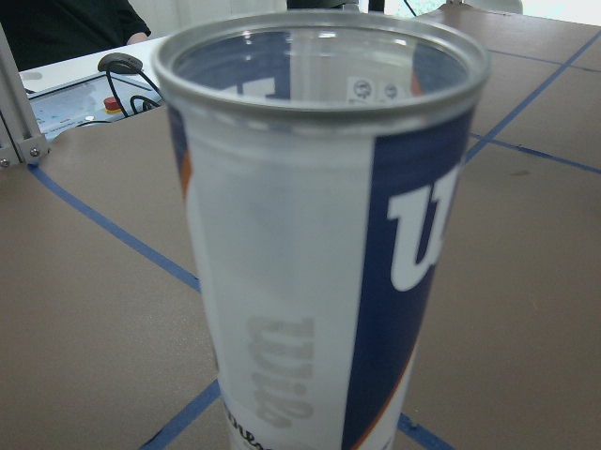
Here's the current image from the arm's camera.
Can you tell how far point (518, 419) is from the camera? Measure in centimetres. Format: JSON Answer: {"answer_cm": 25.0}
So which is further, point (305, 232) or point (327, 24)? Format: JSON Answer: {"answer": "point (327, 24)"}
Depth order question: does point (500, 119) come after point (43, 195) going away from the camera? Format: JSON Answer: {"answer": true}
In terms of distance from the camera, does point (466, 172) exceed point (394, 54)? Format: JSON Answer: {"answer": true}
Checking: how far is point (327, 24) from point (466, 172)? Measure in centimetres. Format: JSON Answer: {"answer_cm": 39.0}
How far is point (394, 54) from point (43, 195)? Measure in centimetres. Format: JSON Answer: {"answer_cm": 42.4}
